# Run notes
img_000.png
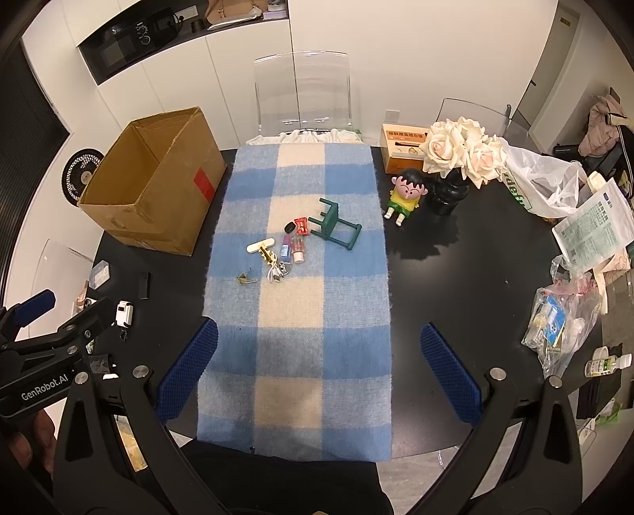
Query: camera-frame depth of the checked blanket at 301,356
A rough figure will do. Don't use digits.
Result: Forty-two centimetres
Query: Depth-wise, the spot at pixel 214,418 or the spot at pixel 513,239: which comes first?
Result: The spot at pixel 214,418
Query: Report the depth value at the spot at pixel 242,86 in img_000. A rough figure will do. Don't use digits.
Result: One hundred six centimetres
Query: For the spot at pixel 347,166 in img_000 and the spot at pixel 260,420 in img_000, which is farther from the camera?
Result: The spot at pixel 347,166 in img_000
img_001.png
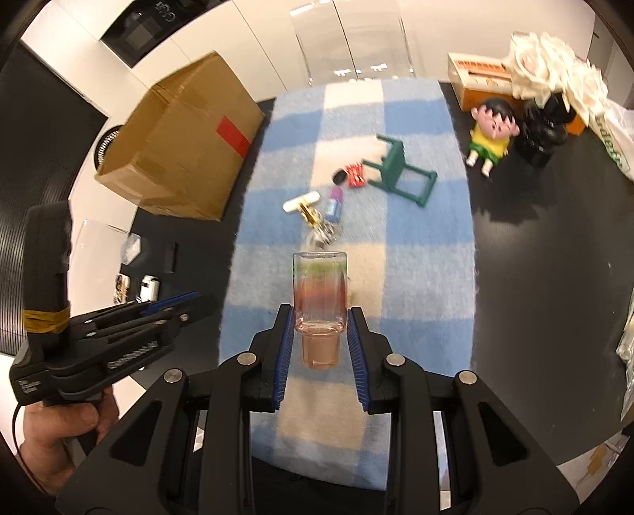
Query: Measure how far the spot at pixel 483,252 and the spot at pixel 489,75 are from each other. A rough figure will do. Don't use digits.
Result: Thirty-five centimetres
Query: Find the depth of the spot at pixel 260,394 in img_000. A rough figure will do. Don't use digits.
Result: Thirty-nine centimetres
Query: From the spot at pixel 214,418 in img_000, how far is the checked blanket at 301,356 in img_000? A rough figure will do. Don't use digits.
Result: Twenty-three centimetres
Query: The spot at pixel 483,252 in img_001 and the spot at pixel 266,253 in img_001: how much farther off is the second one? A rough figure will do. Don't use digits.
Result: Eleven centimetres
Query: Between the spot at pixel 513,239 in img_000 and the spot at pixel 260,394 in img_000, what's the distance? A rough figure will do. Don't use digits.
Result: Seventy-one centimetres
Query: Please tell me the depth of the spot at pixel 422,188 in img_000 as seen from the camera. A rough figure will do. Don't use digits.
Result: Forty-eight centimetres
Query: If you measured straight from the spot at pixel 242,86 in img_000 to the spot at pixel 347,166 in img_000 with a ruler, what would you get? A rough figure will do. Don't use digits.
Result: Ninety-five centimetres
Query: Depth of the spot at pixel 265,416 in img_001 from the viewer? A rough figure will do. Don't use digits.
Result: Thirty-one centimetres
